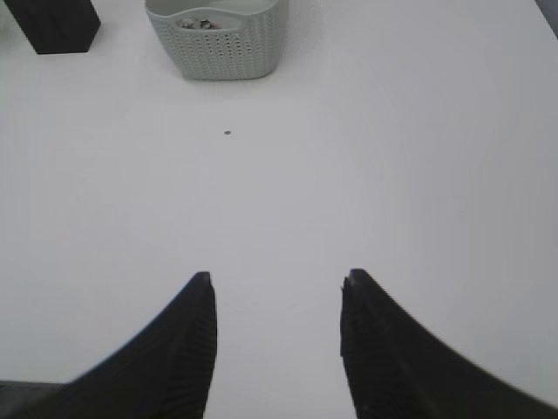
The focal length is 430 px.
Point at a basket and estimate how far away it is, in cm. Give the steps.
Pixel: (241, 48)
Edges: (160, 40), (283, 40)
Size in pixels = 283 - 160 = 123 px
True size ~ 13.6 cm
Distance = focal length * true size / size in pixels = 430 * 13.6 / 123 = 47.5 cm
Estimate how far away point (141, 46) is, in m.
0.570
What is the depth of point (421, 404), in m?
0.062
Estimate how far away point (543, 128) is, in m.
0.426
